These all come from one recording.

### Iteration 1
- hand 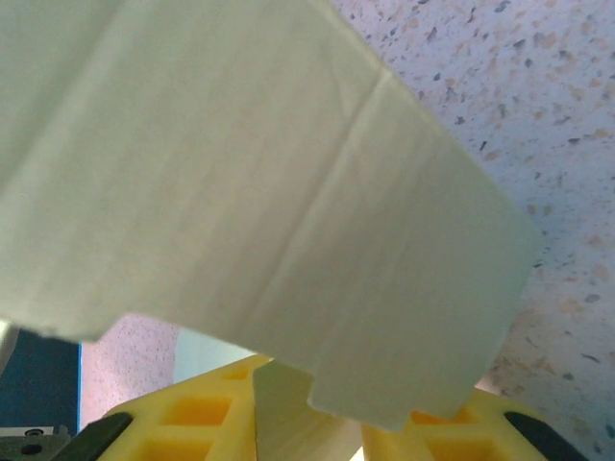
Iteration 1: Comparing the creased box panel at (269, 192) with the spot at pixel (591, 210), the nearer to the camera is the creased box panel at (269, 192).

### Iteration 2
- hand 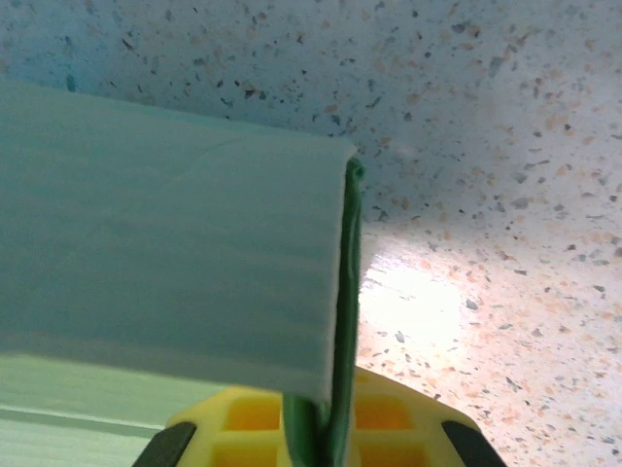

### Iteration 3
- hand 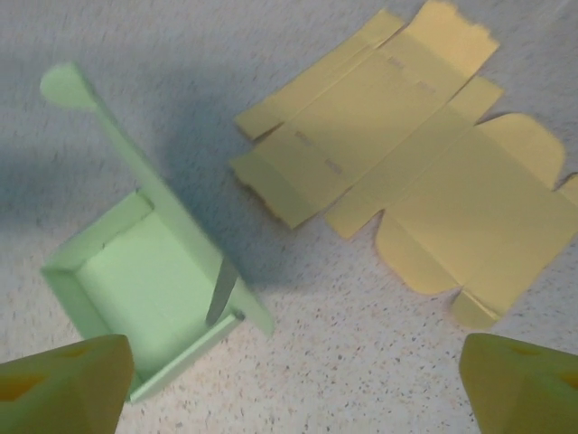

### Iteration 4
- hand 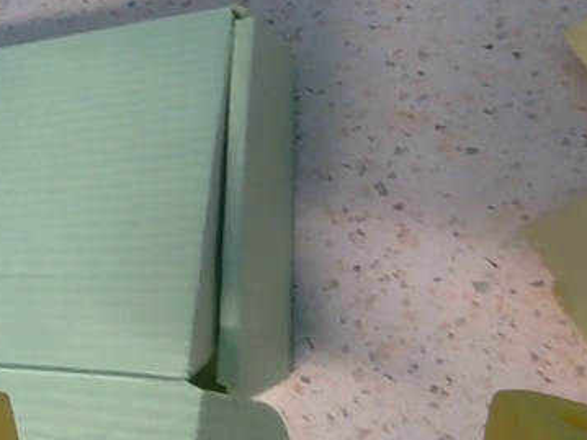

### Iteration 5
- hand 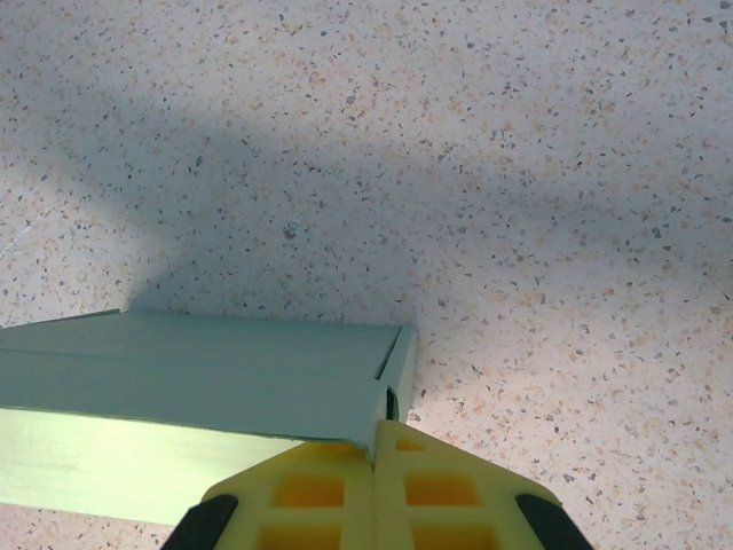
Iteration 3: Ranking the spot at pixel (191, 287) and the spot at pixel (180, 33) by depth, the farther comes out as the spot at pixel (180, 33).
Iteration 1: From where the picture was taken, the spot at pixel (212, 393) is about 7 cm away.
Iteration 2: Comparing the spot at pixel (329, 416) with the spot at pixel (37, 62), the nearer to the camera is the spot at pixel (329, 416).
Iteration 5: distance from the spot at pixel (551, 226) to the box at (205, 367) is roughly 16 cm
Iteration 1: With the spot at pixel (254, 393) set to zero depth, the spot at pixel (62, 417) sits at 52 cm.
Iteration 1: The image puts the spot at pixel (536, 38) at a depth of 9 cm.
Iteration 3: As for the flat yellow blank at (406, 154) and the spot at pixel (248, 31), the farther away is the spot at pixel (248, 31).
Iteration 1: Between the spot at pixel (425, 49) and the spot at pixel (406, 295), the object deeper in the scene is the spot at pixel (425, 49).
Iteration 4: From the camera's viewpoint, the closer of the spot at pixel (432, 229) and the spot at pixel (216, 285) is the spot at pixel (216, 285).
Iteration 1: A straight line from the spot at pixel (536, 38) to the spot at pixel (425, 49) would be 3 cm long.
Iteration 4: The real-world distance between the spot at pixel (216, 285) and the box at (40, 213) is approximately 6 cm.
